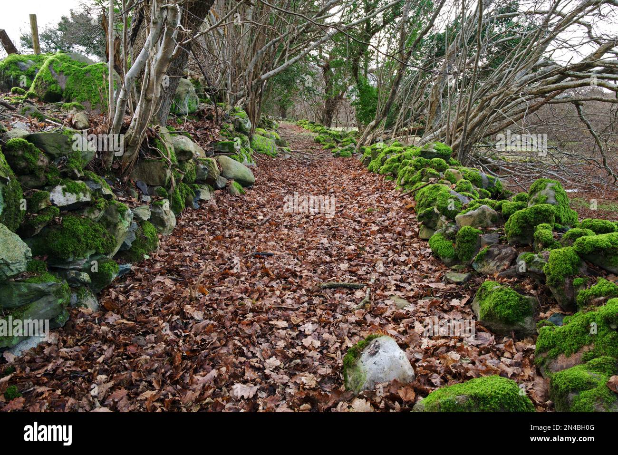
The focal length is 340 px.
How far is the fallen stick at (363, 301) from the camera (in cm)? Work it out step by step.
Edge pixels: (370, 287), (356, 310)
True size ≈ 34.5 cm
Apparent size = √((370 - 356)² + (310 - 287)²) = 27 px
Depth = focal length · true size / apparent size = 340 · 34.5 / 27 = 434.4 cm
